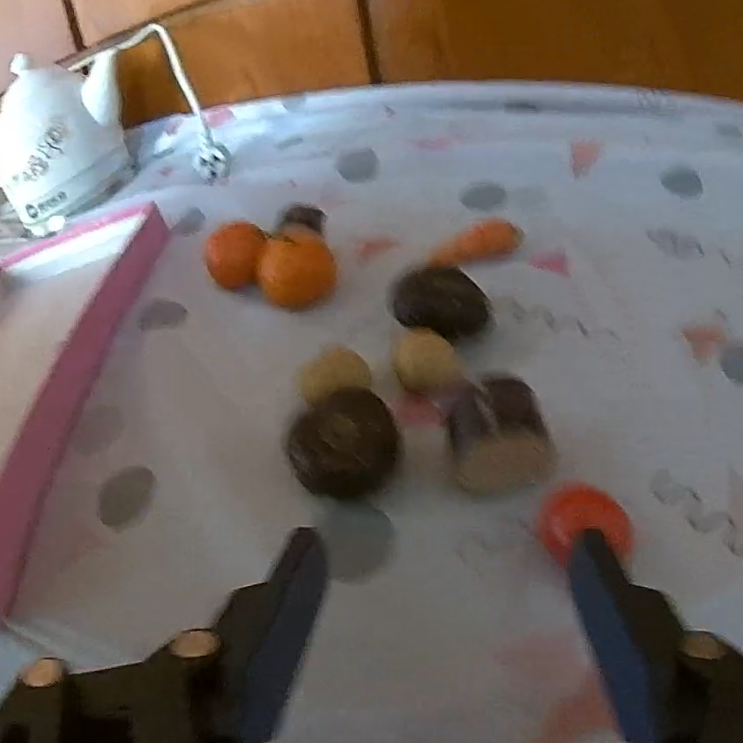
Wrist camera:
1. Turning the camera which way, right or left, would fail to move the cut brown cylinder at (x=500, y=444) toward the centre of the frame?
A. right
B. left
B. left
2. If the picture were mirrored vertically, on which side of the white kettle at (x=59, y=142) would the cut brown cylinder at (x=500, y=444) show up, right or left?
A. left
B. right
B. right
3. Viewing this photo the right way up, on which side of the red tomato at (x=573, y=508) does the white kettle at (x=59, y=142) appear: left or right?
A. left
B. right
A. left
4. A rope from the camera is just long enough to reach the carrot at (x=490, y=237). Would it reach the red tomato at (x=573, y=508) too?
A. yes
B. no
A. yes
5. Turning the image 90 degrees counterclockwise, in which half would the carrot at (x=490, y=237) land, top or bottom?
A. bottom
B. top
B. top
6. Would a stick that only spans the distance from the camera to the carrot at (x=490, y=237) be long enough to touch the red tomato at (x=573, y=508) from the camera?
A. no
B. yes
B. yes
